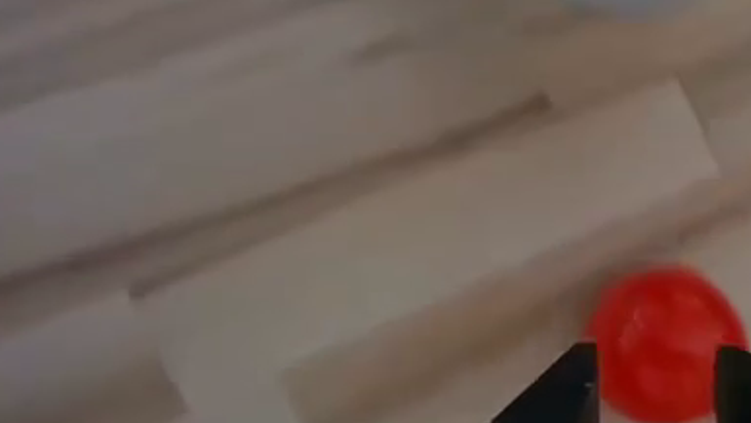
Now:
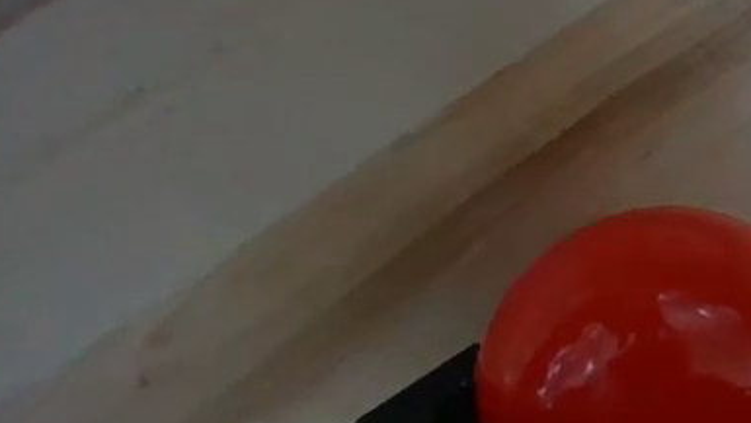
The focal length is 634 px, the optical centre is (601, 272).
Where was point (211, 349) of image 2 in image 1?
[465, 334]
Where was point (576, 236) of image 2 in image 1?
[660, 286]
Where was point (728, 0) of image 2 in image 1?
[715, 215]
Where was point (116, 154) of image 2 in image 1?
[453, 238]
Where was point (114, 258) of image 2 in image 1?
[435, 283]
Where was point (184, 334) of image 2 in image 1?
[455, 325]
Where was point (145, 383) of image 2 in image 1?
[428, 347]
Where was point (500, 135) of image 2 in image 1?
[617, 255]
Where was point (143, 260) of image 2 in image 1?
[448, 286]
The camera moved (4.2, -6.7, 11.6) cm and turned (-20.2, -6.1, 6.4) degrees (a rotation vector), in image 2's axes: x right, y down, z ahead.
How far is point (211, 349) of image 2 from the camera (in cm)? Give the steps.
Same point in image 1: (465, 334)
Lens distortion: small
With the camera's turn undone = (465, 334) rotated by (20.2, 6.1, -6.4) degrees = (527, 119)
Disparity in x = 527 - 211 = 316 px
Pixels from centre = 527 - 601 = -74 px
Depth = (focal length * move right - pixels from centre * move ahead) / disparity = (634 * 4.2 - (-74) * 11.6) / 316 = (2662.8 - (-858.4)) / 316 = 3521.2 / 316 = 11.1 cm
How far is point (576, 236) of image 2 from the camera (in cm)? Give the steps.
Same point in image 1: (660, 286)
Lens distortion: small
With the camera's turn undone = (660, 286) rotated by (20.2, 6.1, -6.4) degrees = (723, 42)
Disparity in y = 42 - 236 = -194 px
Pixels from centre = 42 - 272 = -230 px
Depth = (focal length * move down - pixels from centre * move ahead) / disparity = (634 * (-6.7) - (-230) * 11.6) / (-194) = (-4247.8 - (-2668)) / (-194) = -1579.8 / (-194) = 8.1 cm
